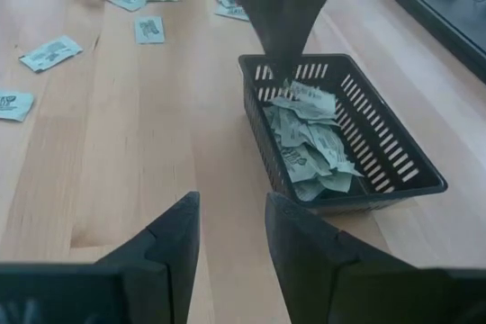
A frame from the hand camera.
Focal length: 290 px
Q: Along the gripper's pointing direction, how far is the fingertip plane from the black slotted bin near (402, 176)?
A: Around 10.6 cm
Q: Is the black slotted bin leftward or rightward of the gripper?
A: Right
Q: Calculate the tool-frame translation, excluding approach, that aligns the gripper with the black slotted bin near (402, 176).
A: 13.9 cm right and 3.2 cm down
